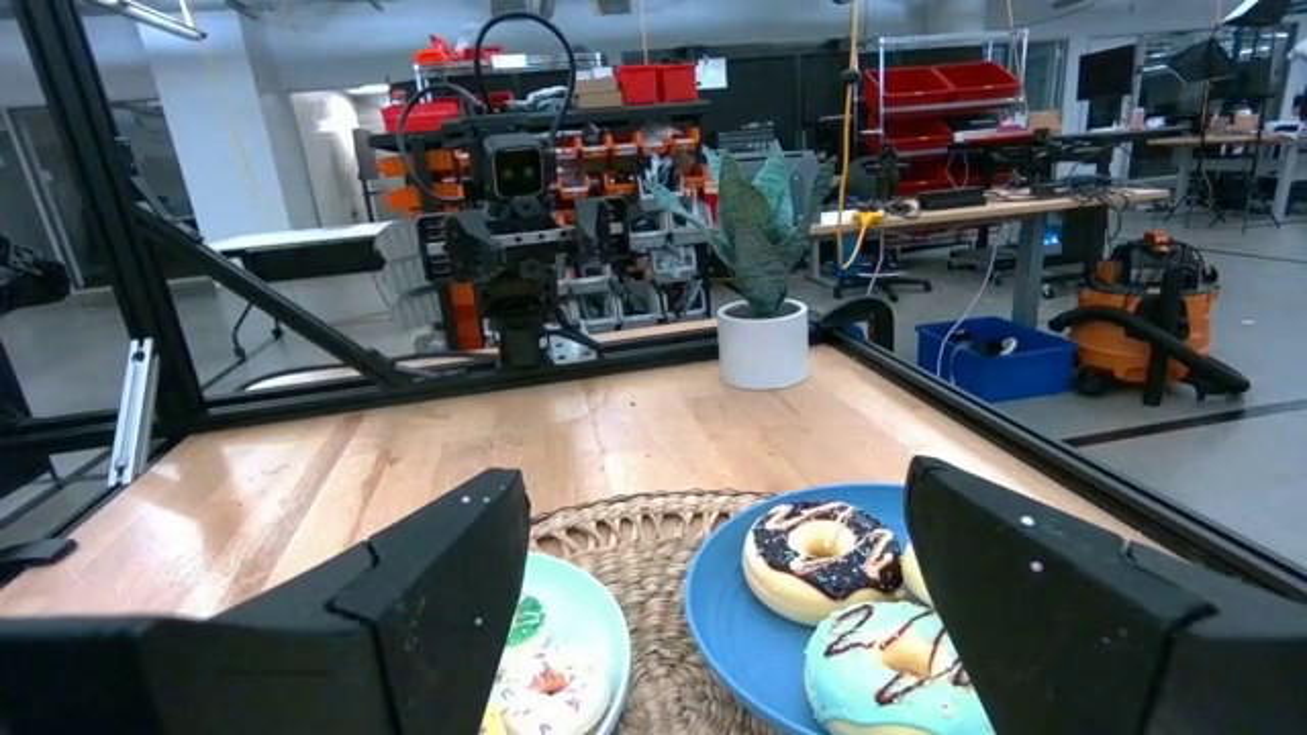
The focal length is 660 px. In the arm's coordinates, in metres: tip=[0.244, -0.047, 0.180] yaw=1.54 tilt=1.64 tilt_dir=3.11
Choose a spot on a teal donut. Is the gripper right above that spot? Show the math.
Teal donut: at (868, 697)
Going straight down, the gripper lands: below the image
Gap right in the image ~ 0.055 m
Gap up in the image ~ 0.100 m
Image right, in the arm's axes = (cos(yaw), sin(yaw)) = (cos(1.54), sin(1.54)) = (0.031, 1.000)
Image up, in the arm's axes = (-sin(yaw), cos(yaw)) = (-1.000, 0.031)
Move = gap right * image right + gap up * image up = 0.055 * (0.031, 1.000) + 0.100 * (-1.000, 0.031) = (-0.098, 0.058) m
Target = tip + move = (0.244, -0.047) + (-0.098, 0.058) = (0.146, 0.011) m
Distance to move = sqrt((-0.098)**2 + 0.058**2) = 0.114 m
Lined up (within 0.02 m)? 0.114 >= 0.02, so no
